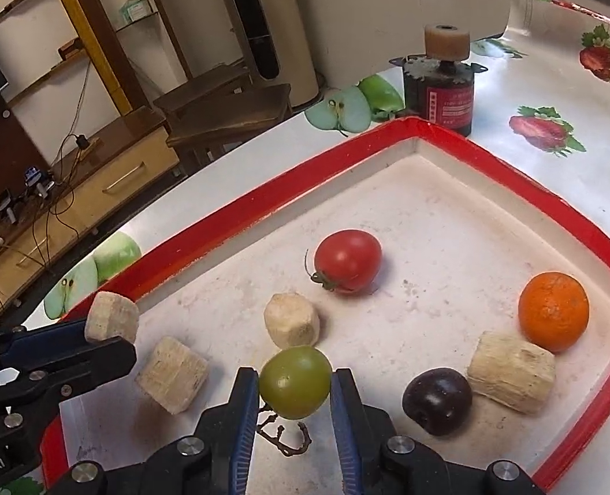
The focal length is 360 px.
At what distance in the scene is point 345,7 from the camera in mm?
1515

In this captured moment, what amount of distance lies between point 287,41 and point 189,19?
1.842ft

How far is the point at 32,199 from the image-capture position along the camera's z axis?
1358mm

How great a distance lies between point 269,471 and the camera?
128 millimetres

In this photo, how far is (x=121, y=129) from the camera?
62.76 inches

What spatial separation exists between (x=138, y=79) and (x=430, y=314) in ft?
6.584

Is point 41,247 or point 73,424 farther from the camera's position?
point 41,247

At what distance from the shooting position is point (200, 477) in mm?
65

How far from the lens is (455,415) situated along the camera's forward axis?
4.51 inches

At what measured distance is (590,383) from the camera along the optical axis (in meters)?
0.119

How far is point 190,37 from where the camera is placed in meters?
1.645

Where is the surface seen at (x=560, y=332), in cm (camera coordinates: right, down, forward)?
(10.9, 3.2, 11.9)

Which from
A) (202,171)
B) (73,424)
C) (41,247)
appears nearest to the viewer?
(73,424)

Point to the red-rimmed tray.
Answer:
(502, 161)

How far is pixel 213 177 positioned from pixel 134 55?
1.824 meters

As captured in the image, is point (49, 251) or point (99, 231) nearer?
point (49, 251)

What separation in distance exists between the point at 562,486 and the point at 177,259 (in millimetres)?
233

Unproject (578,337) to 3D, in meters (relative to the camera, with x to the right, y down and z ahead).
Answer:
(0.122, 0.035, 0.120)
